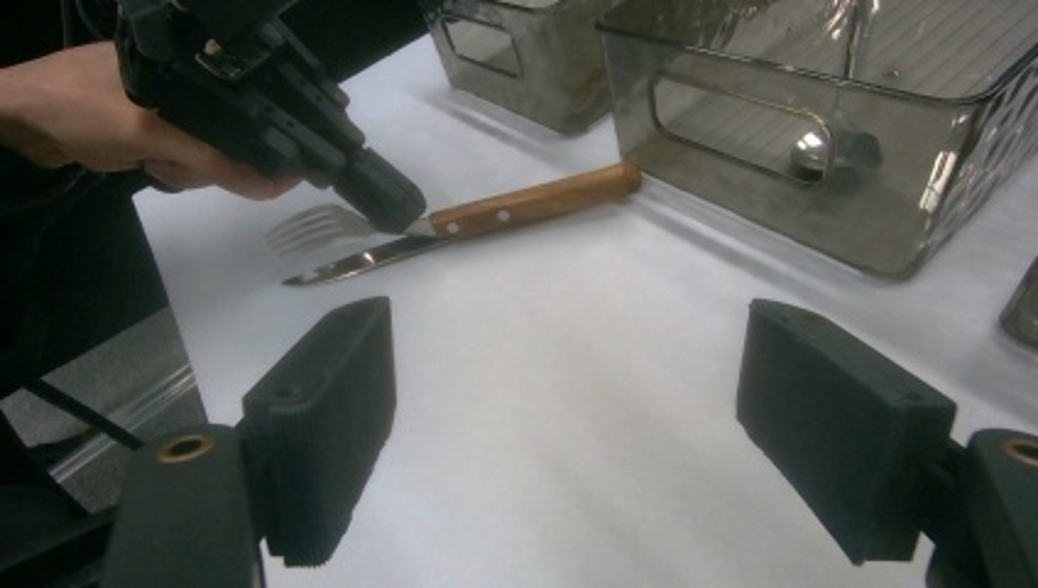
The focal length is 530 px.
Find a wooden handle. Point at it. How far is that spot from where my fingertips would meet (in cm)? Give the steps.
Where the fingertips would meet: pixel (560, 335), depth ≈ 11.2 cm
Wooden handle: pixel (539, 202), depth ≈ 27.3 cm
Forward = object depth - fingertip depth = 27.3 - 11.2 = 16.1 cm
Right of the fingertips ≈ 0.3 cm
Down from the fingertips ≈ -5.6 cm
Straight-line distance = √(forward² + right² + down²) = √(16.1² + 0.3² + (-5.6)²) = 17.0 cm
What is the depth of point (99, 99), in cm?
21.8
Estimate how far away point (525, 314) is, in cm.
23.9
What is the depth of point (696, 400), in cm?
19.2
